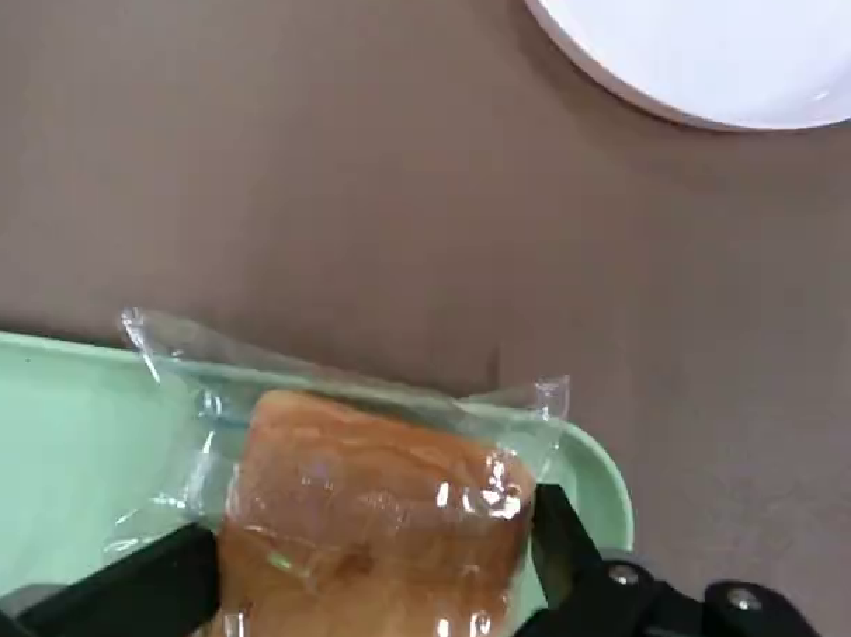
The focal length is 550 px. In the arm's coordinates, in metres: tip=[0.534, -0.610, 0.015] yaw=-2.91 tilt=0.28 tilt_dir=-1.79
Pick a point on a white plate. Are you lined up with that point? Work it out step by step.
White plate: at (712, 48)
Where the gripper would land: (375, 491)
Gap right in the picture ≈ 0.118 m
Gap up in the picture ≈ 0.147 m
Picture right, in the arm's axes = (cos(yaw), sin(yaw)) = (cos(-2.91), sin(-2.91)) = (-0.973, -0.230)
Picture up, in the arm's axes = (-sin(yaw), cos(yaw)) = (0.230, -0.973)
Move = gap right × picture right + gap up × picture up = 0.118 × (-0.973, -0.230) + 0.147 × (0.230, -0.973) = (-0.081, -0.170) m
New position = tip + move = (0.534, -0.610) + (-0.081, -0.170) = (0.453, -0.780) m
Distance to move = √((-0.081)² + (-0.170)²) = 0.188 m
Lined up (within 0.02 m)? 0.188 ≥ 0.02, so no
